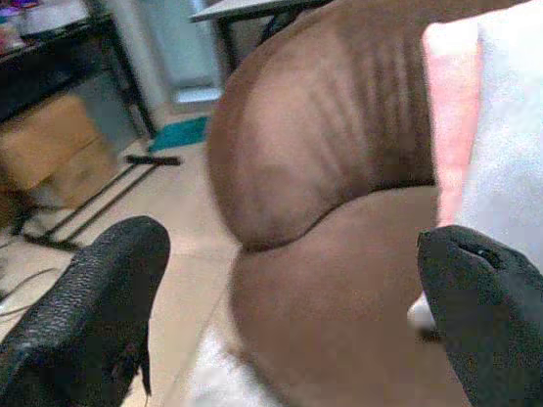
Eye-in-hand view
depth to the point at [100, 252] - 7.7 cm
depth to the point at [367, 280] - 58.8 cm
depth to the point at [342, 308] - 56.0 cm
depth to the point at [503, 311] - 6.9 cm
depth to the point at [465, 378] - 8.3 cm
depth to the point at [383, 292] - 56.3 cm
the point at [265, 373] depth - 54.9 cm
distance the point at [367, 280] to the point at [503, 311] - 53.7 cm
